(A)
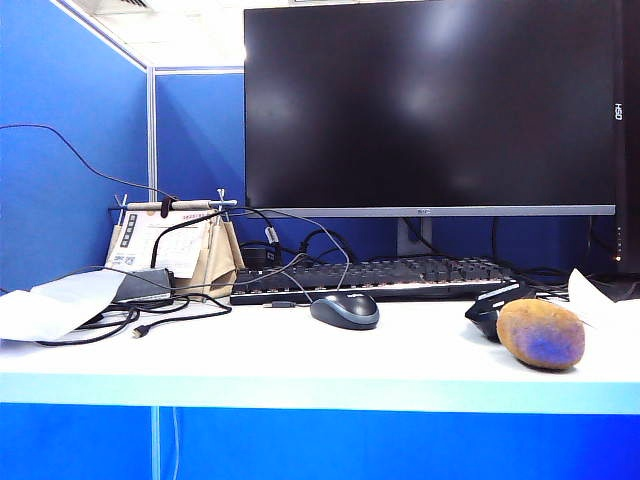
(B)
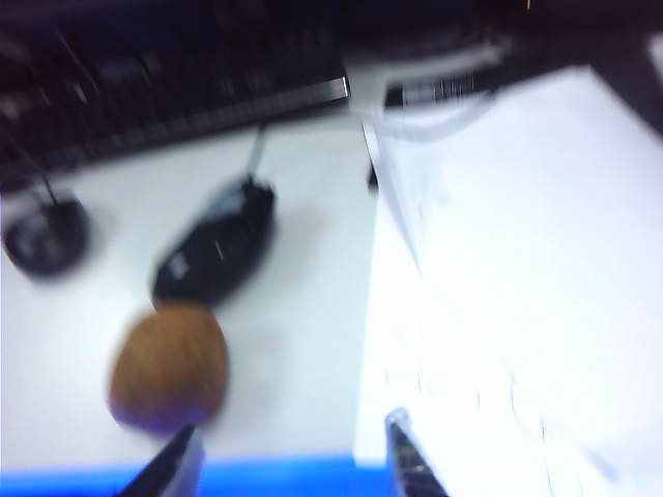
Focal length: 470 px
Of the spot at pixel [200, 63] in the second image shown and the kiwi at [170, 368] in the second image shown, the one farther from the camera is the spot at pixel [200, 63] in the second image shown.
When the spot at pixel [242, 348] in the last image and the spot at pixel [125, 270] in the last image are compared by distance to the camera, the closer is the spot at pixel [242, 348] in the last image.
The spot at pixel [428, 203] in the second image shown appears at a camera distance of 36 centimetres.
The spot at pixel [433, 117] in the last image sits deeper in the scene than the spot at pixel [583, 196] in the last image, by 12 centimetres.
